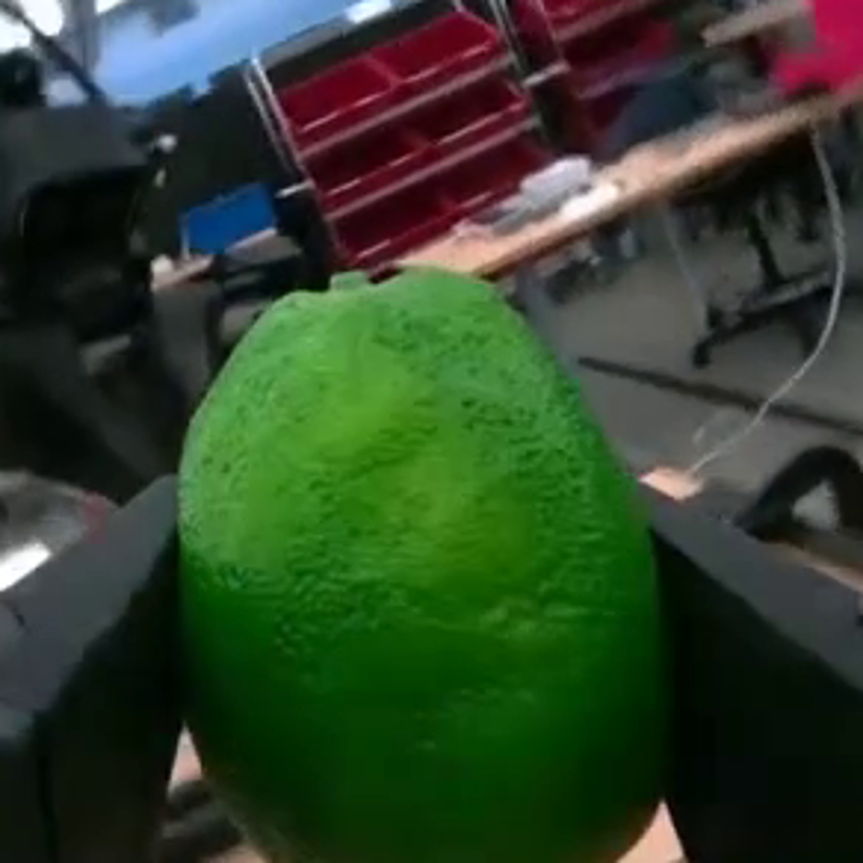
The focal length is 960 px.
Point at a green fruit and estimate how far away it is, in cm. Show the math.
Position in the image: (424, 628)
Endpoints: (181, 573), (651, 573)
Size in pixels = 651 - 181 = 470 px
Actual size ≈ 4.2 cm
Depth = focal length · actual size / size in pixels = 960 · 4.2 / 470 = 8.6 cm
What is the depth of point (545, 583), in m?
0.079
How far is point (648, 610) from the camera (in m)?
0.082
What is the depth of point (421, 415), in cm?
8.3
